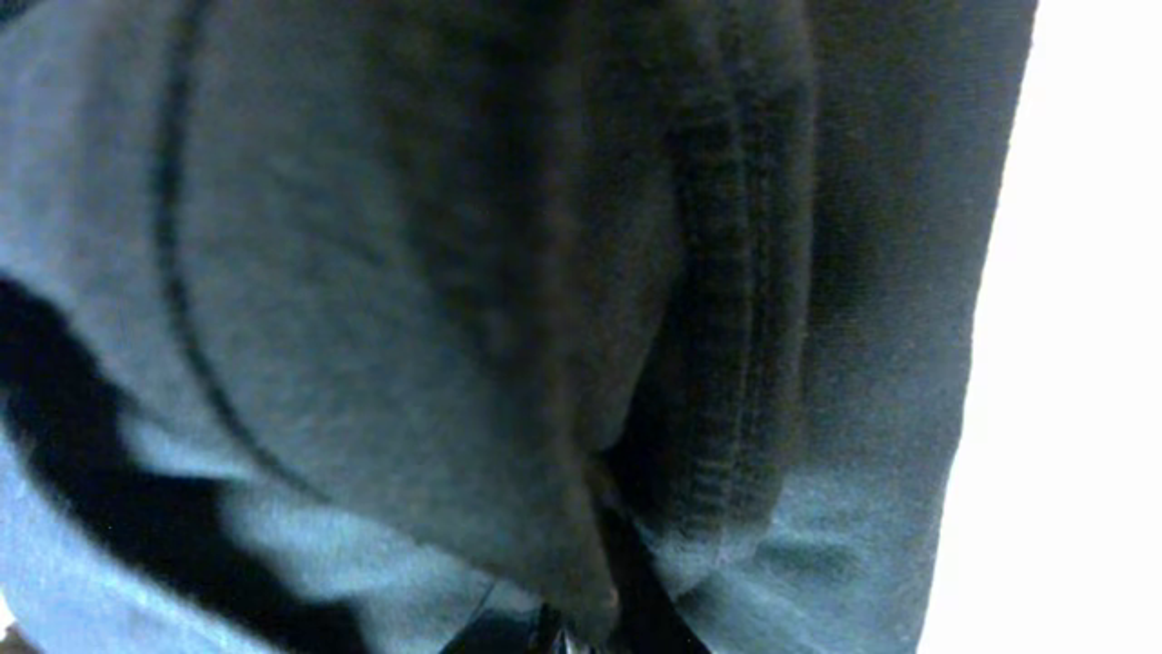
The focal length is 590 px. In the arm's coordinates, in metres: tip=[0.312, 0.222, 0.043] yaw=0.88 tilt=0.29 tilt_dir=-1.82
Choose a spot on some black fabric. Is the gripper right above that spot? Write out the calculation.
Black fabric: pixel (445, 253)
Spot straight below the gripper: (602, 458)
Gap right in the picture ≈ -0.025 m
Gap up in the picture ≈ 0.041 m
Picture right, in the arm's axes = (cos(yaw), sin(yaw)) = (cos(0.88), sin(0.88)) = (0.637, 0.771)
Picture up, in the arm's axes = (-sin(yaw), cos(yaw)) = (-0.771, 0.637)
Move = gap right · picture right + gap up · picture up = -0.025 · (0.637, 0.771) + 0.041 · (-0.771, 0.637) = (-0.048, 0.007) m
Target = tip + move = (0.312, 0.222) + (-0.048, 0.007) = (0.264, 0.229) m
Distance to move = √((-0.048)² + 0.007²) = 0.049 m
Lined up (within 0.02 m)? 0.049 ≥ 0.02, so no
